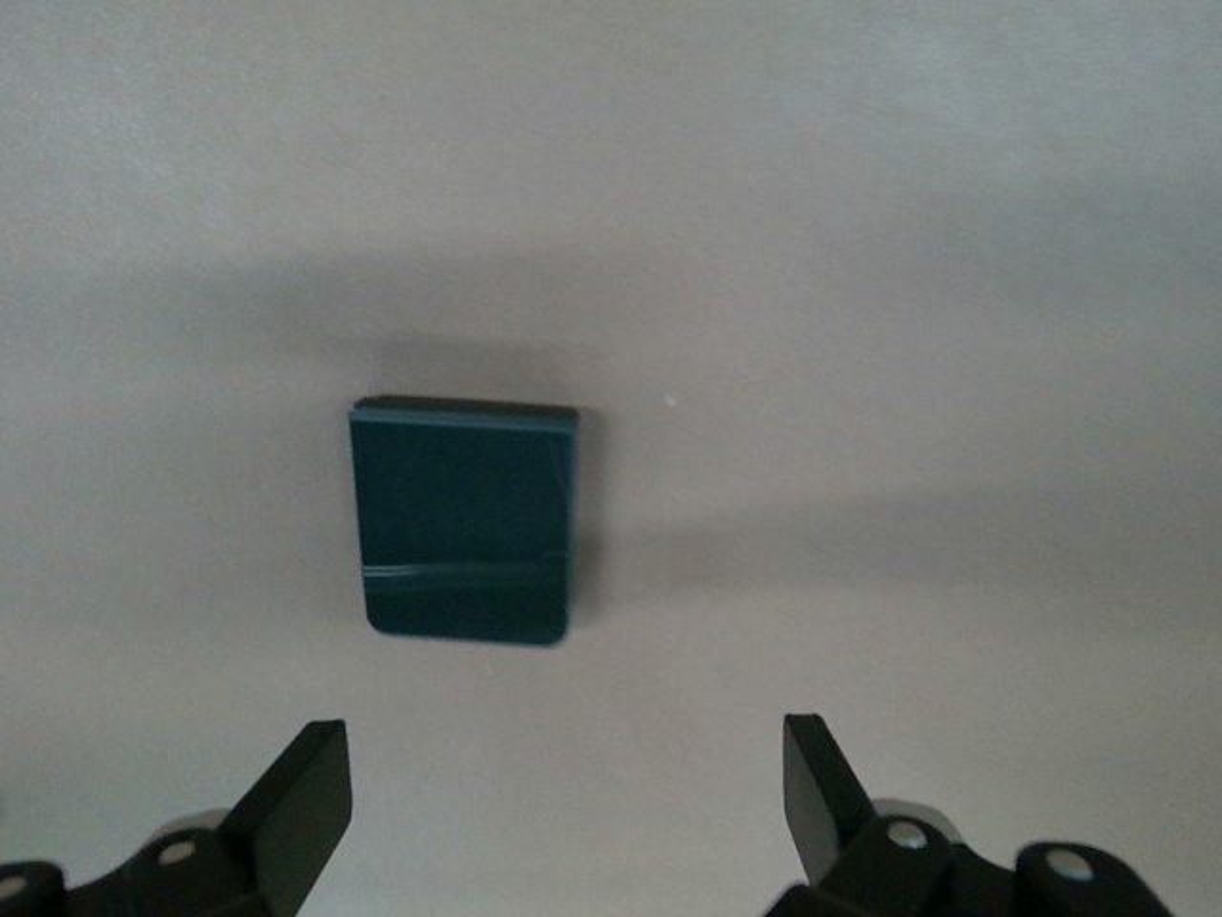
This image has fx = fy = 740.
* **the phone est. width:** 7.0 cm
* **depth to the tabletop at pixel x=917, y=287:** 22.0 cm
* **depth to the phone:** 23.8 cm
